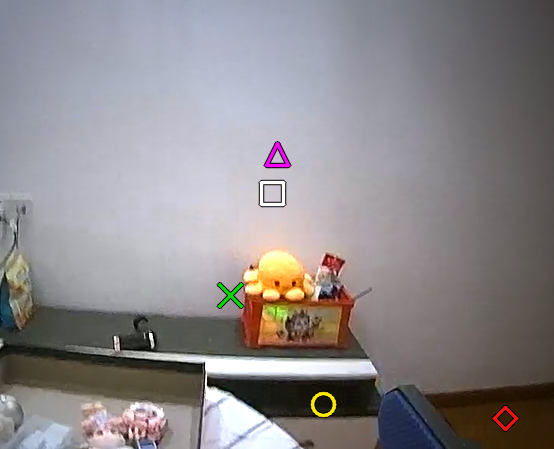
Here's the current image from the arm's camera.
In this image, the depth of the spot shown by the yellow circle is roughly 1.3 metres.
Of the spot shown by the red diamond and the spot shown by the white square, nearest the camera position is the spot shown by the white square.
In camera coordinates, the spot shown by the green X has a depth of 1.6 metres.
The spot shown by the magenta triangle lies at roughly 1.5 metres from the camera.
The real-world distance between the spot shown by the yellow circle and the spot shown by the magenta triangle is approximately 0.8 metres.
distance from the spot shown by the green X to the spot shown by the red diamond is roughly 1.3 metres
